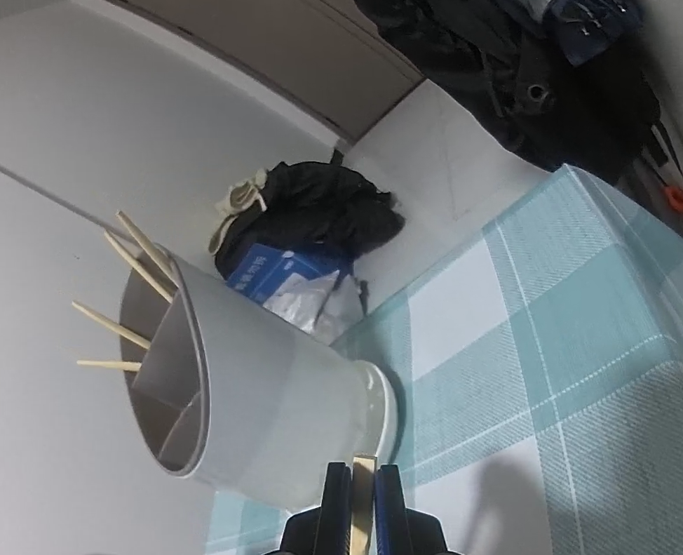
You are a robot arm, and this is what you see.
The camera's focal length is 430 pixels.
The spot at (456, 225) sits 116.1 cm from the camera.
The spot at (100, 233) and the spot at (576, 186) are 144.5 cm apart.
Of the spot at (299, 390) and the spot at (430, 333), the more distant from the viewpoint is the spot at (430, 333).
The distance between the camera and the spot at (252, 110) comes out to 231.3 cm.
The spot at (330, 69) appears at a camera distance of 231.2 cm.
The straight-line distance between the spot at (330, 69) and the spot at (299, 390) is 245.3 cm.
